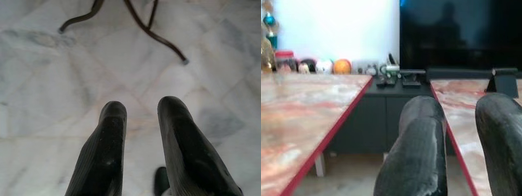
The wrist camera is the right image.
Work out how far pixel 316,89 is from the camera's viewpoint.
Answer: 79 cm
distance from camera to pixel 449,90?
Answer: 76 cm
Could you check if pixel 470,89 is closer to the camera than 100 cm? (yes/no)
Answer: Yes
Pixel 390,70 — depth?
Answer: 159 cm
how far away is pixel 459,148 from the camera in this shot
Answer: 41 cm
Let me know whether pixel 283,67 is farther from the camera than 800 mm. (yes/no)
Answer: Yes
